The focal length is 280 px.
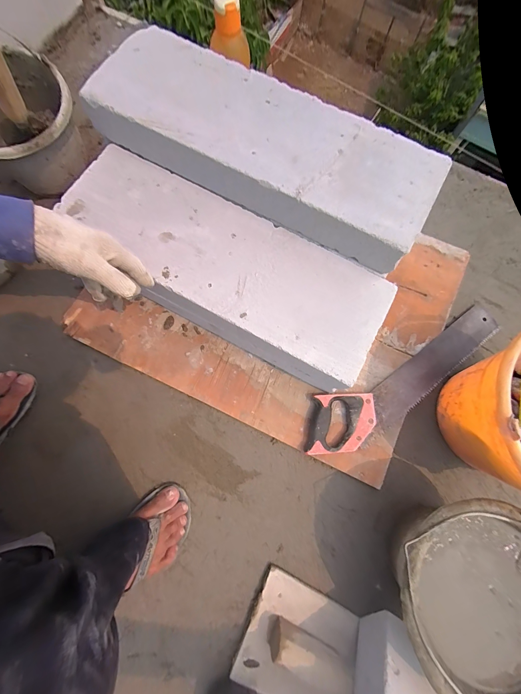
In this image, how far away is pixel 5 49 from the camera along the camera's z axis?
49.1 centimetres

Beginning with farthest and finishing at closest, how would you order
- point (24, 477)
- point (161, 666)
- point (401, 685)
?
point (24, 477), point (161, 666), point (401, 685)

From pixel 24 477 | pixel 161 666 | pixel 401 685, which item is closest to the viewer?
pixel 401 685

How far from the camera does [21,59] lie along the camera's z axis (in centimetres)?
50.3

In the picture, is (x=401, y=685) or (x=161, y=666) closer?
(x=401, y=685)

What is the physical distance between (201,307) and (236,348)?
0.151 meters

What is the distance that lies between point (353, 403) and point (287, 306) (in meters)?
0.245

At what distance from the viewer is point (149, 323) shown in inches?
23.53

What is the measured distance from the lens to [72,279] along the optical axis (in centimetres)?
60.7

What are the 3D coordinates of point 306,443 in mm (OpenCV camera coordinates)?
(91, 189, 545)

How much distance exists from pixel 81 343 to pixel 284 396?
1.436 feet

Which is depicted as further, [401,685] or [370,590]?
[370,590]

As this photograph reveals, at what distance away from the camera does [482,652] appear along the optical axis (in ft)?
1.249

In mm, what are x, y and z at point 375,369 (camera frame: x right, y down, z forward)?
(244, 47, 592)

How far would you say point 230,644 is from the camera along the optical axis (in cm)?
47.2

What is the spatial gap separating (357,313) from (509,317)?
443 millimetres

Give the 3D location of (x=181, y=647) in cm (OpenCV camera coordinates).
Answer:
(-13.5, 51.4, 47.4)

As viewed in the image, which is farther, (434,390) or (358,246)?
(434,390)

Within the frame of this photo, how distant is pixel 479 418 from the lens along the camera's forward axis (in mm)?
447

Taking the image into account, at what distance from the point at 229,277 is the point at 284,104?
306 mm

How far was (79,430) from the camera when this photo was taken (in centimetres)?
55.3

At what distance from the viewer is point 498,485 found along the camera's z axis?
54.9 cm

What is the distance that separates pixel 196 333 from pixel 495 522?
0.604 m
